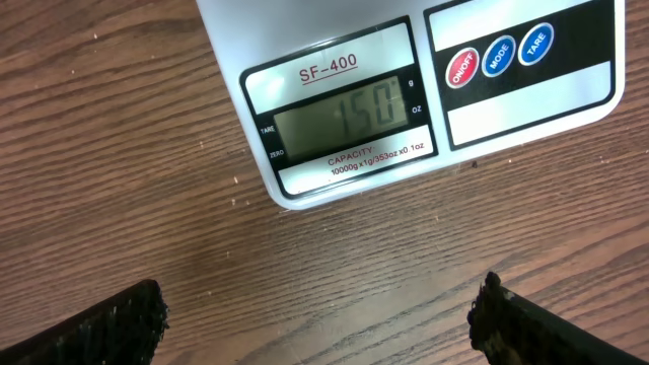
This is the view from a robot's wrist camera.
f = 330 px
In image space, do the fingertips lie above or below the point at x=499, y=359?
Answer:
In the picture, the fingertips are above the point at x=499, y=359.
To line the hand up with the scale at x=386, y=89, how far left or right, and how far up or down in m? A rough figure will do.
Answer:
Roughly 0.02 m to the right and 0.05 m up.
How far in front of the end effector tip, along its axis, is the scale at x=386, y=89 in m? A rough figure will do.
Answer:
Looks like 0.06 m.
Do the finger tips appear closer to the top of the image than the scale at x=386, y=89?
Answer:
No.
